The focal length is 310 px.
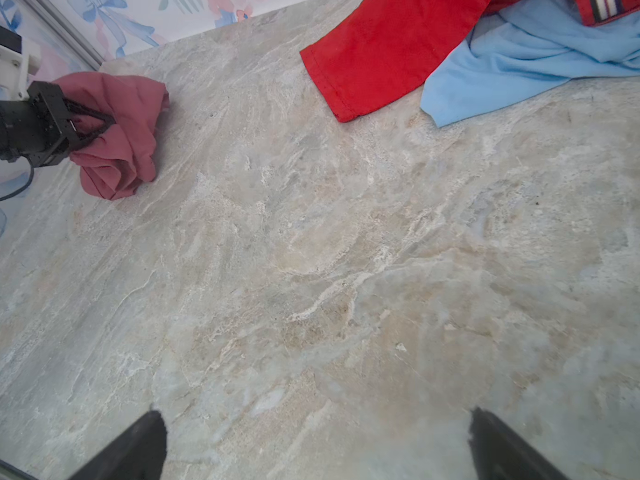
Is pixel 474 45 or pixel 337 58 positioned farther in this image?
pixel 337 58

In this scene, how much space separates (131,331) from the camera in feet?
1.230

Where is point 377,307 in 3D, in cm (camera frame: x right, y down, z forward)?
(5.2, 5.7, 28.4)

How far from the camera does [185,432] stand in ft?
0.976

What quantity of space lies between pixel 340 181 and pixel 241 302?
0.166 metres

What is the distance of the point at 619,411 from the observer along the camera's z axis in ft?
0.653

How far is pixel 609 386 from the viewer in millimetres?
206

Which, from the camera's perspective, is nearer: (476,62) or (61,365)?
(476,62)

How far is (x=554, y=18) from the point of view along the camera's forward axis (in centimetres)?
31.1

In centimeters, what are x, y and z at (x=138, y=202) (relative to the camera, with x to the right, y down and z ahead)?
(-27.2, -5.1, 47.7)

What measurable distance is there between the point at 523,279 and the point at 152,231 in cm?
43.8

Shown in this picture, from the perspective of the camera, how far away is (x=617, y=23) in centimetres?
28.6

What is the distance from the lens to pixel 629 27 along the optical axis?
11.02 inches

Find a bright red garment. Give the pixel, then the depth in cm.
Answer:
(398, 42), 39.2 cm

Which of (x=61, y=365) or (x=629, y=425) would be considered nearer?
(x=629, y=425)

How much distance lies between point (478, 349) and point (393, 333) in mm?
66

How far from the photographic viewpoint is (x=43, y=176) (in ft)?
2.052

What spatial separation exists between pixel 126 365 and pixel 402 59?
46.8 cm
